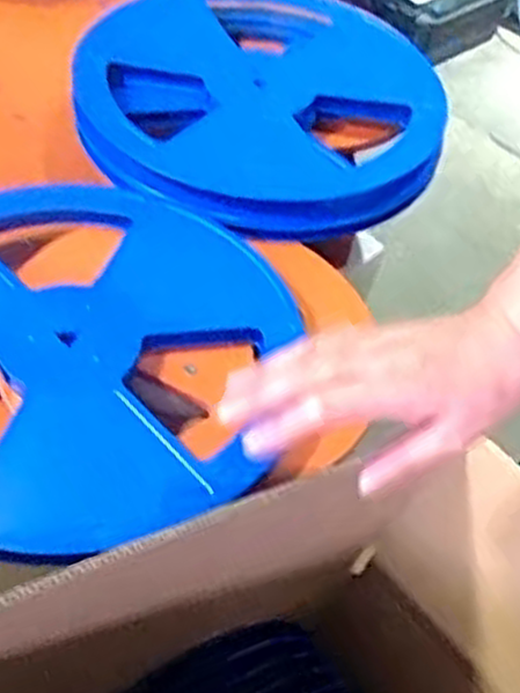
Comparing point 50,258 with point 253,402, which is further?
point 50,258

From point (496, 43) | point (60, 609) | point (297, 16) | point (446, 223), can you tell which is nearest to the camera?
point (60, 609)

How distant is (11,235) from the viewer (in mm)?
704

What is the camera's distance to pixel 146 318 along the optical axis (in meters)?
0.622

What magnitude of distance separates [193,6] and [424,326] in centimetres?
51.1

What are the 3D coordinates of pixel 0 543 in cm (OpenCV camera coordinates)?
(-15.0, 11.4, 49.2)

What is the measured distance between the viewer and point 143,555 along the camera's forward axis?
1.575ft

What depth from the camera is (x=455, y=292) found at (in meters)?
1.681

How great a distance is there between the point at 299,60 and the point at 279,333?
0.314 m

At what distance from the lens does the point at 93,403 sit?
56.8 centimetres

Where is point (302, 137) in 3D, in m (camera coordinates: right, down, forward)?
(0.034, -0.174, 0.767)

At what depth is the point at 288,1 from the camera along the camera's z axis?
0.882 meters

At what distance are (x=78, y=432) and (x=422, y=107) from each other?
1.386 ft

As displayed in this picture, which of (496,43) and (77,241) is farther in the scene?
(496,43)

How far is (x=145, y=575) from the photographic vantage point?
50.2cm

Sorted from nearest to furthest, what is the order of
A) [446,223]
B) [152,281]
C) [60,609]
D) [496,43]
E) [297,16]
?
[60,609] → [152,281] → [297,16] → [446,223] → [496,43]

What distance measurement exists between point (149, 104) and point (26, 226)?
0.177 meters

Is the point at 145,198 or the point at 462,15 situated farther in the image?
the point at 462,15

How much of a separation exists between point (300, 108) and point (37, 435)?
0.397 m

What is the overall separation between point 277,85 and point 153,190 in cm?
16.9

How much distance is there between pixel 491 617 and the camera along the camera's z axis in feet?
2.197

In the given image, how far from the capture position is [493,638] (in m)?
0.673

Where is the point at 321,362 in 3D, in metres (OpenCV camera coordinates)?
(0.032, 0.009, 0.471)
